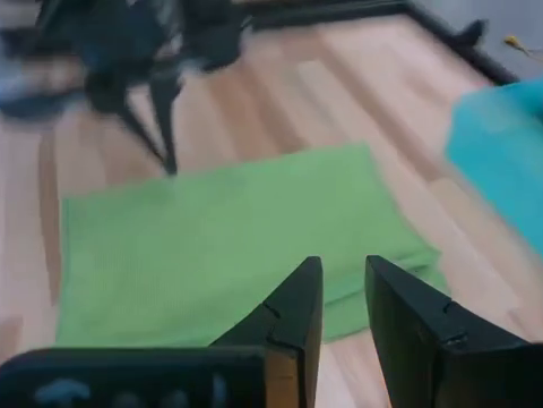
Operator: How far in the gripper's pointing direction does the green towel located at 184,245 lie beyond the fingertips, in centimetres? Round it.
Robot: Roughly 19 centimetres.
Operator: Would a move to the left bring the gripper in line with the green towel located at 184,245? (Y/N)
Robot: Y.
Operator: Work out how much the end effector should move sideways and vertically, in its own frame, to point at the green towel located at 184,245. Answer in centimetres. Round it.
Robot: 12 centimetres to the left and 9 centimetres down.
